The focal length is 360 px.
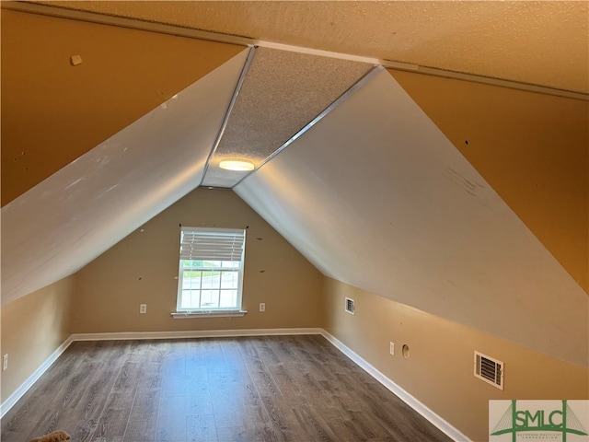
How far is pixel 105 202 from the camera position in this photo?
6.48 feet

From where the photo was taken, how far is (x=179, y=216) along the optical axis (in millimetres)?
5090

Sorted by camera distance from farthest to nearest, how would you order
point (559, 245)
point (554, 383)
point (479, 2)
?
point (554, 383)
point (559, 245)
point (479, 2)

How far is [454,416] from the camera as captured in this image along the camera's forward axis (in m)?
2.79

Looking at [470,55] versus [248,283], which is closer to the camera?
[470,55]

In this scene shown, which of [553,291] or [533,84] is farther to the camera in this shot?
[553,291]

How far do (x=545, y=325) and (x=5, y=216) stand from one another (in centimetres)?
236

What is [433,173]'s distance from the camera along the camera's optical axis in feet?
4.76

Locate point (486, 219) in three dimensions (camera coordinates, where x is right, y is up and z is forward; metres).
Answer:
(0.77, 0.01, 1.46)

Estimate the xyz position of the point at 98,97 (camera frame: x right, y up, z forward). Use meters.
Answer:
(-0.56, 0.36, 1.04)

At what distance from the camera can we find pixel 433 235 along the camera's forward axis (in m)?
1.87

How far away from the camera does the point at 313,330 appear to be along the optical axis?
18.2ft

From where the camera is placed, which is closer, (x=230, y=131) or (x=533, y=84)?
(x=533, y=84)

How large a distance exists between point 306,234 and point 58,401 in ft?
8.95

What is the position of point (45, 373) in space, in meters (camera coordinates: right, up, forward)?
(-2.49, -1.52, 3.64)

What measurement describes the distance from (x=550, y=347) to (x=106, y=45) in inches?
96.4

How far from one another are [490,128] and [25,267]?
2.32m

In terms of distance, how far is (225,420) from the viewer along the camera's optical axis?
290 cm

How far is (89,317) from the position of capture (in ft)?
15.7

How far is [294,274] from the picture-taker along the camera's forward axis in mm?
5547

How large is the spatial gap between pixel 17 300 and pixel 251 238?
2923 mm

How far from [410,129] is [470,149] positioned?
0.22 meters

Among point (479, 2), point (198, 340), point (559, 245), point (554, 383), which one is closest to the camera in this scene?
point (479, 2)
